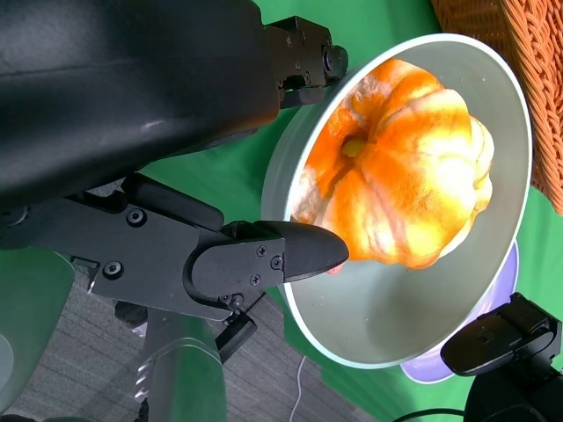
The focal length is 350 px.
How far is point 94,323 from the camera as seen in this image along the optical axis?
90.6 cm

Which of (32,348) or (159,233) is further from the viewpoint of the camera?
(32,348)

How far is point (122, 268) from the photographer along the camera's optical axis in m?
0.094

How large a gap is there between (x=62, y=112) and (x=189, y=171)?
0.544ft

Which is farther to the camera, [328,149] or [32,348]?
[32,348]

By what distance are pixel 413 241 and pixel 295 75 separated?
0.091m

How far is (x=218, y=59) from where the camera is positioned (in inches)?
3.32

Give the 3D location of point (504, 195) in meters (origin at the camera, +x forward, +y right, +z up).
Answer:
(0.241, 0.153, 0.012)

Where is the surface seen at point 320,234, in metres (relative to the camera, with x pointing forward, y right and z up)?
(0.135, 0.013, -0.009)

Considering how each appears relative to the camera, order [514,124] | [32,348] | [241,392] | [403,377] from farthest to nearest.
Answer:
[241,392]
[403,377]
[32,348]
[514,124]

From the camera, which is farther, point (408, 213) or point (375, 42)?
point (375, 42)

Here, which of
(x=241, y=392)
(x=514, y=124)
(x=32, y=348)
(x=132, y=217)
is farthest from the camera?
(x=241, y=392)

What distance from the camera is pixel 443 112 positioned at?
0.158 metres

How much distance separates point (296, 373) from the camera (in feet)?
4.206

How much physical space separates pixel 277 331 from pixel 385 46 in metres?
1.063

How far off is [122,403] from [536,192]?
1.161m

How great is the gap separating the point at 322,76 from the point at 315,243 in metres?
0.070

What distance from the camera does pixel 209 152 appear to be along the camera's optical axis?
224 mm

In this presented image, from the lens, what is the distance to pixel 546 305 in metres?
0.519

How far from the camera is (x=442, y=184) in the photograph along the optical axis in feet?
0.512

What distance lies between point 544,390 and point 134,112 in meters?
0.243

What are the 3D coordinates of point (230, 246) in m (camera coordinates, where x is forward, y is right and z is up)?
(0.110, -0.018, -0.011)

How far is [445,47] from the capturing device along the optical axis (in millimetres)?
171
